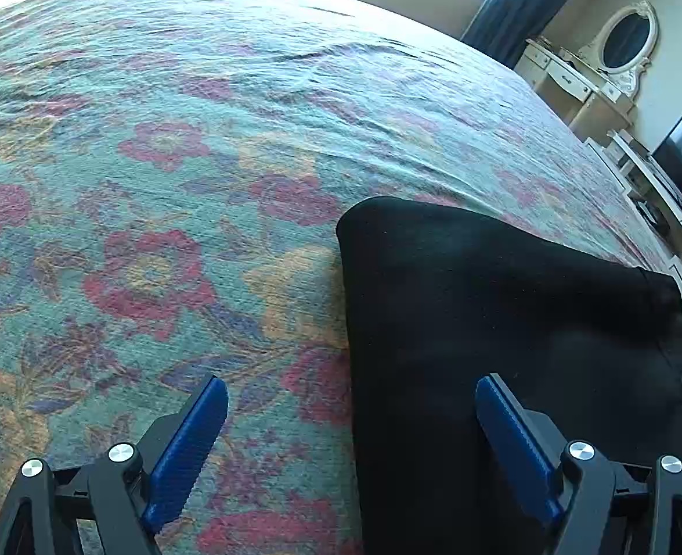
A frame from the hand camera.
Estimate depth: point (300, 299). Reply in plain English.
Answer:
From the viewpoint of this photo, point (300, 299) is 0.204 meters away.
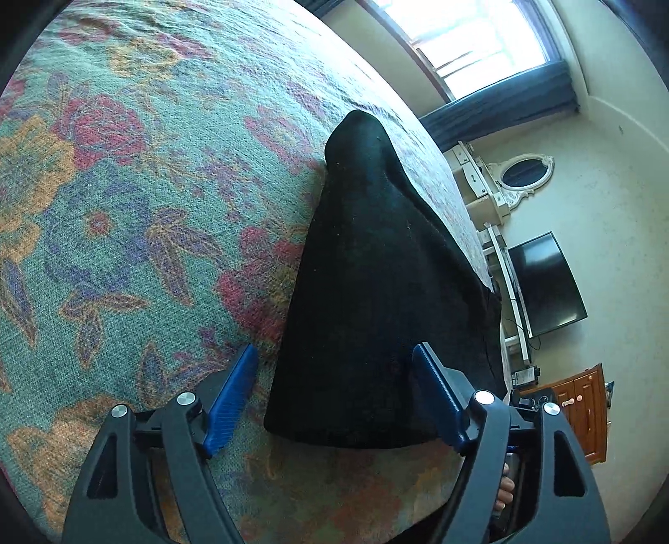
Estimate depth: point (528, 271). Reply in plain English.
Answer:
From the viewpoint of this photo, point (528, 271) is 1.683 meters away.
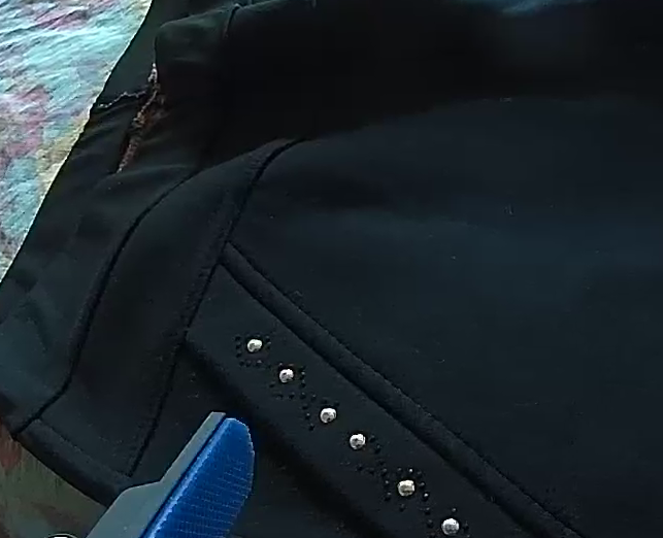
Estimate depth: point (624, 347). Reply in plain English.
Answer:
From the viewpoint of this photo, point (624, 347) is 0.170 meters away.
